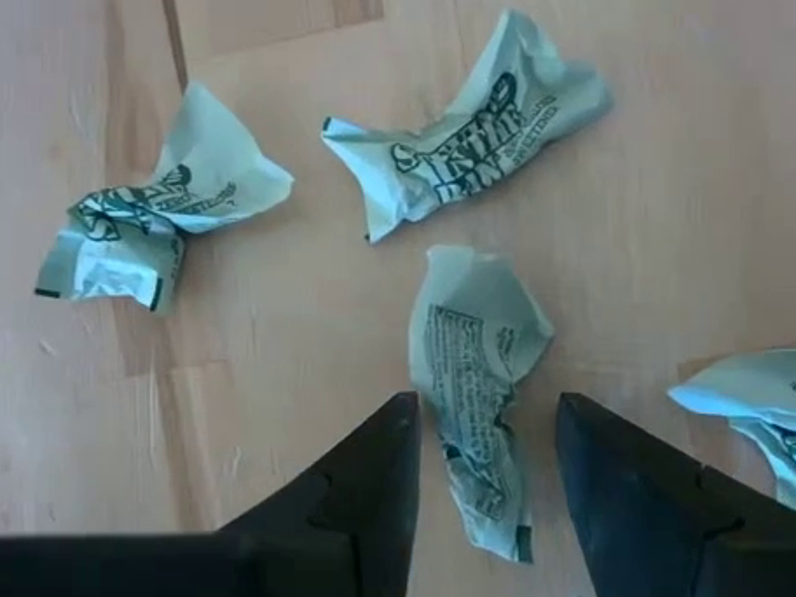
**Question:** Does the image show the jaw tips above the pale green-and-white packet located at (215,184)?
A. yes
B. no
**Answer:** B

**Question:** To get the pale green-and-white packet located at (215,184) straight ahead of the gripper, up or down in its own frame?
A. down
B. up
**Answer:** B

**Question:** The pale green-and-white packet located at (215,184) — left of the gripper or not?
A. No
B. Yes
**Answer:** B

